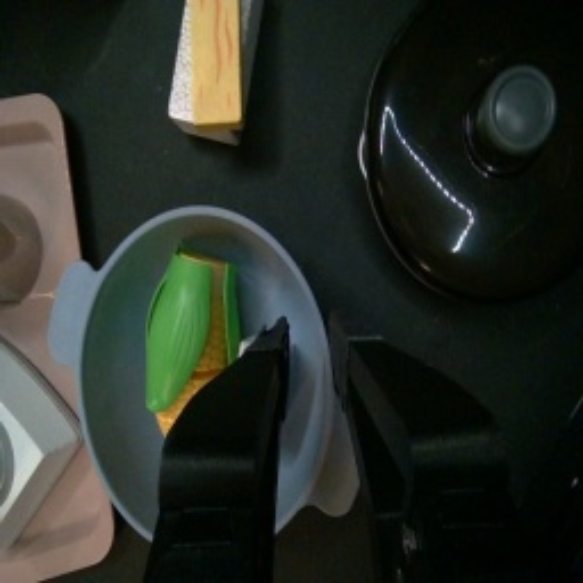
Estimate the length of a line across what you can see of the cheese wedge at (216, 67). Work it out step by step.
Real span ≈ 4.3 cm
Opposite edges: (176, 62), (251, 73)
Apparent span = √((251 − 176)² + (73 − 62)²) = 76 px
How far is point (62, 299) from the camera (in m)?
0.170
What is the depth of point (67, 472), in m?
0.221
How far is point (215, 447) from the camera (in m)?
0.071
